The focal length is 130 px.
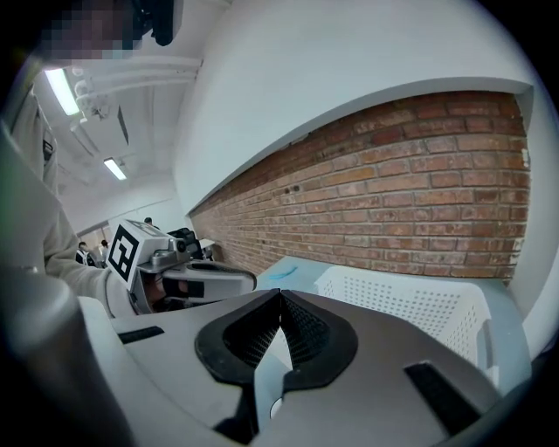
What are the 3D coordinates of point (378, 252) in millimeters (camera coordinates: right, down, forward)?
(435, 126, 492)

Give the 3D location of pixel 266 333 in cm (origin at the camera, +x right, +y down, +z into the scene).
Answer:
(-1.0, 8.5, 8.4)

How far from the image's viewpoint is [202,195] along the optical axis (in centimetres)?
148.5

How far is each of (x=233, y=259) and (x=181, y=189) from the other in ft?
7.244

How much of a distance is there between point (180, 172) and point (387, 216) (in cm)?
319.9

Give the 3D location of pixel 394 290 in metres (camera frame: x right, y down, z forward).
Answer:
(0.254, 0.147, 0.218)

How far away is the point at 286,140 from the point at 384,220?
21.17 inches

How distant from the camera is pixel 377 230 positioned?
47.2 cm

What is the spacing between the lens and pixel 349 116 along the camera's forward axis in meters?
0.393

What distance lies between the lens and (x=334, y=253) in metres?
0.657

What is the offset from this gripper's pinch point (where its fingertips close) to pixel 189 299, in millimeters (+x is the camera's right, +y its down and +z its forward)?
(-92, 29, 9)

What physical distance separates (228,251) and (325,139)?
1.844 m

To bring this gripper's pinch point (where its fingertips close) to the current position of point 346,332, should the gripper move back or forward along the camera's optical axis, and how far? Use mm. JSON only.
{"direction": "back", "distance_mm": 59}

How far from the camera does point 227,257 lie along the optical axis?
6.521 feet

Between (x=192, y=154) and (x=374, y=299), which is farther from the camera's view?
(x=192, y=154)

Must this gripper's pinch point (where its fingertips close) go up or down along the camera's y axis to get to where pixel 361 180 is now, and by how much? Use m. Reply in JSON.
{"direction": "up", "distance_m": 0.229}

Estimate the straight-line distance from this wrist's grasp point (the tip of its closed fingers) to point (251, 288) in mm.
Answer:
51

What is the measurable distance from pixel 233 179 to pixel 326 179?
2.830ft

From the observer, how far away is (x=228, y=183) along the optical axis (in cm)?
121.2

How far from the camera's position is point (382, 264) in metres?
0.491

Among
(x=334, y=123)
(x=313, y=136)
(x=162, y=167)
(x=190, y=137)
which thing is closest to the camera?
(x=334, y=123)

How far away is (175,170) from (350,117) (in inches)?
144.75

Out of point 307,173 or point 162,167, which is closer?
point 307,173

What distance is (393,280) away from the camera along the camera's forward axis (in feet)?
0.720

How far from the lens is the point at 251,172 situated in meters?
0.912

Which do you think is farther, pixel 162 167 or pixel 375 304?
pixel 162 167

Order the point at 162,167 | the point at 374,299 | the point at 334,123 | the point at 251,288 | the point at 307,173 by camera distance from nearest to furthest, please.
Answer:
the point at 251,288, the point at 374,299, the point at 334,123, the point at 307,173, the point at 162,167
